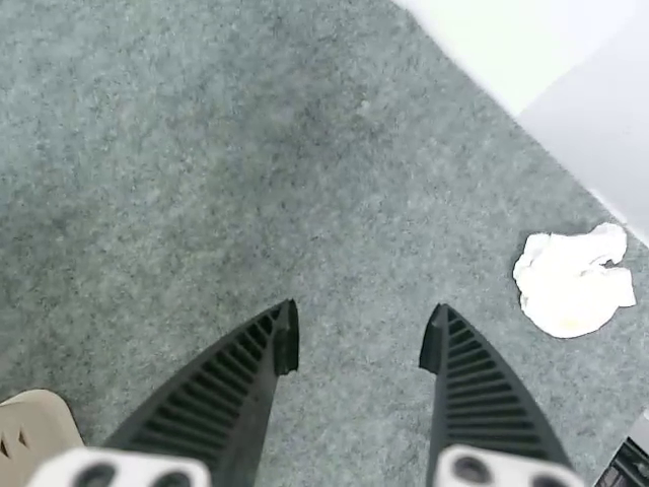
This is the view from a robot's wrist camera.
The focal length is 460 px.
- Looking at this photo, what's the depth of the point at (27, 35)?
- 285 mm.
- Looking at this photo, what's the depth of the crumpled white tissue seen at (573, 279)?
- 293 mm.
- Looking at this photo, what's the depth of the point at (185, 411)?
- 89 mm.
